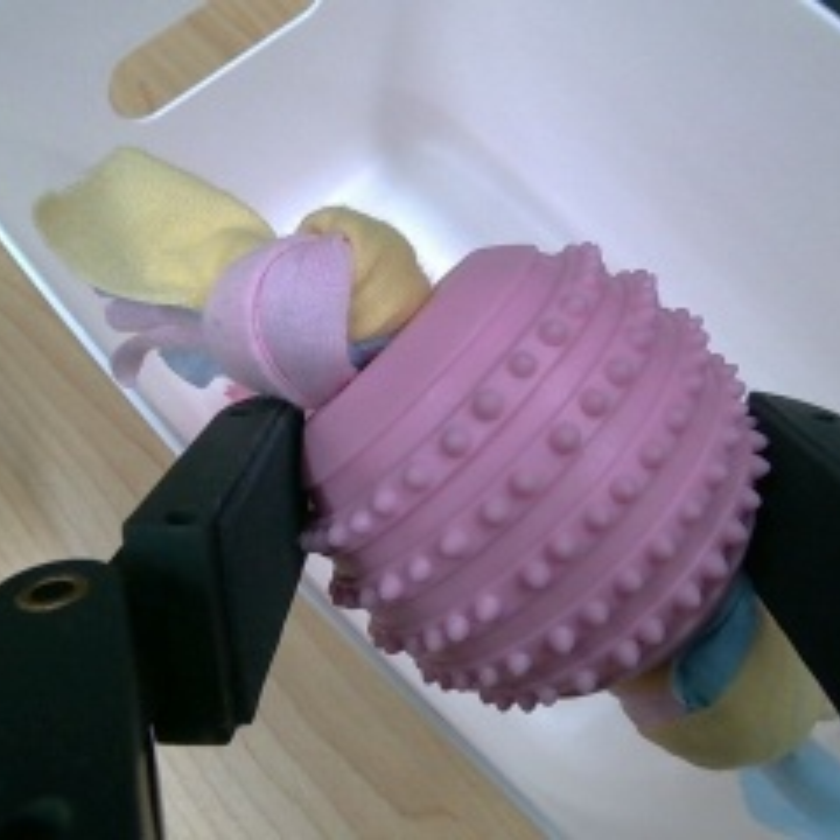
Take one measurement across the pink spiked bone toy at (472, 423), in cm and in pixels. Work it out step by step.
True size: about 4.7 cm
Endpoints: (334, 555), (628, 275)
Size in pixels = sqrt((628 - 334)^2 + (555 - 275)^2) = 406 px
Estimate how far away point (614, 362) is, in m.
0.079
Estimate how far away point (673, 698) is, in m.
0.095
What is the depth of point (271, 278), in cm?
8.5
